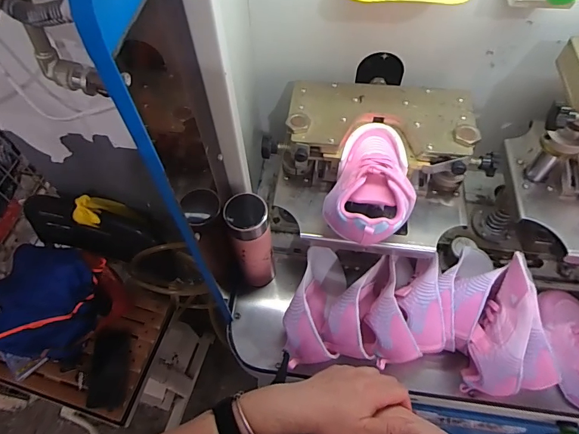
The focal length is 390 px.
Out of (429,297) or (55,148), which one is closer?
(429,297)

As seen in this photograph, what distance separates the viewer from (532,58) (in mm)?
639

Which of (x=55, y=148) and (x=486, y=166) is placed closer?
(x=486, y=166)

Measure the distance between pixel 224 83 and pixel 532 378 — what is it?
58.9cm

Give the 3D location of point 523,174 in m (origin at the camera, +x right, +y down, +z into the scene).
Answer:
(0.374, -0.067, 0.645)

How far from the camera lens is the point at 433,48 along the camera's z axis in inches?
25.39

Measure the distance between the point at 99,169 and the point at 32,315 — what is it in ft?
1.144

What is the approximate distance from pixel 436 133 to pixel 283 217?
0.335 meters

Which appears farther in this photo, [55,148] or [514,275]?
[55,148]

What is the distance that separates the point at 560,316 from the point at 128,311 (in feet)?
2.881

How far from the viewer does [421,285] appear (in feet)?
2.043

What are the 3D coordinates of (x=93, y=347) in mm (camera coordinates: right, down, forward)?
(-460, 306, 911)

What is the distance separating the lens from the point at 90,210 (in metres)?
0.856

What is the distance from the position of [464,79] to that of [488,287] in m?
0.349

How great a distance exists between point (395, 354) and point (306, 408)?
24.6 cm

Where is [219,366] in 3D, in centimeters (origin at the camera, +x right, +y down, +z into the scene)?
(-24.6, 52.0, 136.4)

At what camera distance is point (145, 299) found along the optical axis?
953 millimetres

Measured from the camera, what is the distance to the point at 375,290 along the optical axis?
68.3 centimetres

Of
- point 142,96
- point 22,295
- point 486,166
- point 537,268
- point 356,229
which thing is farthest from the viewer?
point 22,295

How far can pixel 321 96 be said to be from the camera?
25.38 inches

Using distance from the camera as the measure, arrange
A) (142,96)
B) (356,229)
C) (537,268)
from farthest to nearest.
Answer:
(537,268) > (142,96) > (356,229)

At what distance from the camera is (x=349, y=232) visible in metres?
0.548

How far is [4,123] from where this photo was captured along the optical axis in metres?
0.750
